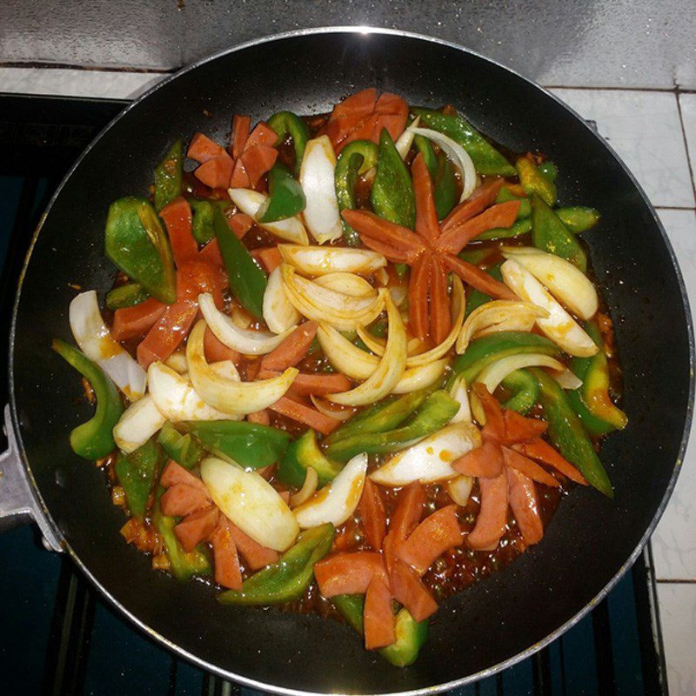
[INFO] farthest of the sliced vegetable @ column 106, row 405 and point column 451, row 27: point column 451, row 27
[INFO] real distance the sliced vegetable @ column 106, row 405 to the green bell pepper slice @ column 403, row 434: 12.0 centimetres
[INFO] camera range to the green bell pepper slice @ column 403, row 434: 40.4 centimetres
